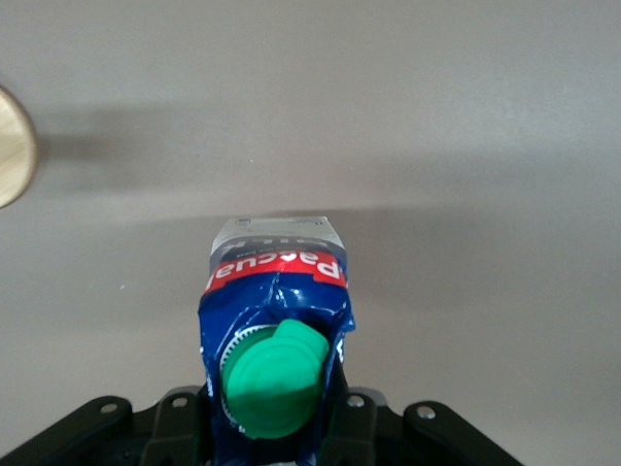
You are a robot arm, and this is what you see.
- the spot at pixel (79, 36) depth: 34cm
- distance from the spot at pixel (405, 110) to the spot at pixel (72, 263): 35cm
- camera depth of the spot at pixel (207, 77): 36cm
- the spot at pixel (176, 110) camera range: 36cm
